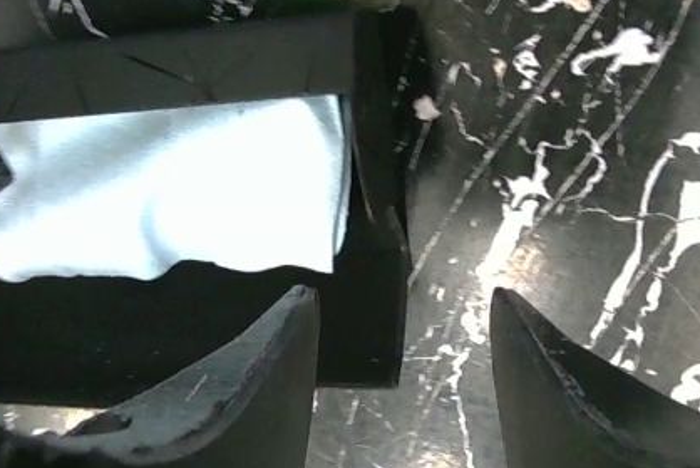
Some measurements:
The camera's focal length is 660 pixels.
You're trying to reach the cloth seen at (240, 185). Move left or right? left
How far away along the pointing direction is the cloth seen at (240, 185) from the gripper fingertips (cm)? 4.4
